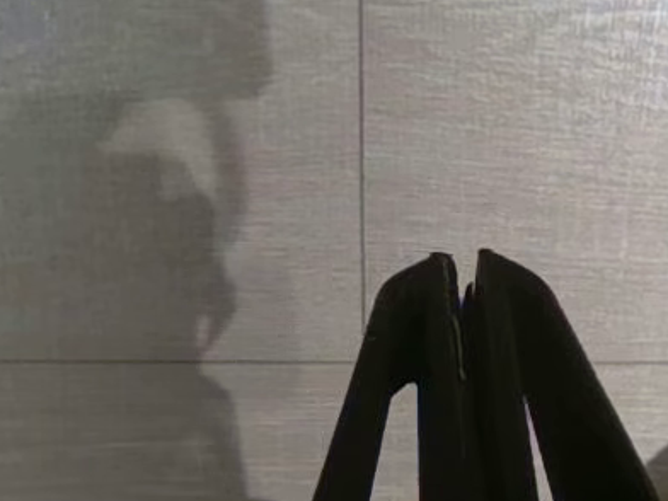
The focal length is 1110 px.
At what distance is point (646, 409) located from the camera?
0.46m

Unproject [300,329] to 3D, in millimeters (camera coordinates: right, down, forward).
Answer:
(-12, 33, 459)

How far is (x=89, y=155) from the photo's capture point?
17.28 inches

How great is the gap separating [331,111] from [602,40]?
0.339ft

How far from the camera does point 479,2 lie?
41.2 centimetres

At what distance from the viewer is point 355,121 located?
429 millimetres

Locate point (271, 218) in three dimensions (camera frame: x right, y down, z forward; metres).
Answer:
(-0.023, -0.012, 0.444)

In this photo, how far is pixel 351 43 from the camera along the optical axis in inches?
16.51

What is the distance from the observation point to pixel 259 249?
1.471ft

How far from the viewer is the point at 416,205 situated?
43.9 centimetres

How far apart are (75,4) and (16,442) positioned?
191 millimetres

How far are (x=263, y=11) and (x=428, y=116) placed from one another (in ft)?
0.24

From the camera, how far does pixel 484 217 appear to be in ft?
1.44

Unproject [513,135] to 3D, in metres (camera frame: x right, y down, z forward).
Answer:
(0.070, -0.044, 0.428)

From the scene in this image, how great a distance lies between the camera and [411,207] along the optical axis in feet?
1.44

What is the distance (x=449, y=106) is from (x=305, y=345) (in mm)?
114

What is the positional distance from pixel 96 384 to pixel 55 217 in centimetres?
7.5
